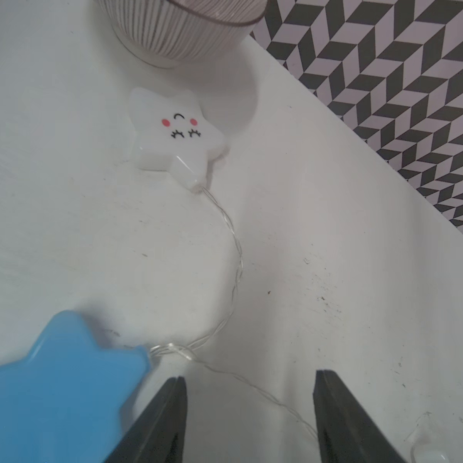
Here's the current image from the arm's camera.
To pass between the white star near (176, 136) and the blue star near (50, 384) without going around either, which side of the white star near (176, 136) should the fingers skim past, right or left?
left
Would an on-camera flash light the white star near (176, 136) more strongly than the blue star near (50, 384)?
no
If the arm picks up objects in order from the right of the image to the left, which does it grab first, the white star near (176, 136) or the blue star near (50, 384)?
the white star
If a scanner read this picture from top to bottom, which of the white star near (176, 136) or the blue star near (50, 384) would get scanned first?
the white star
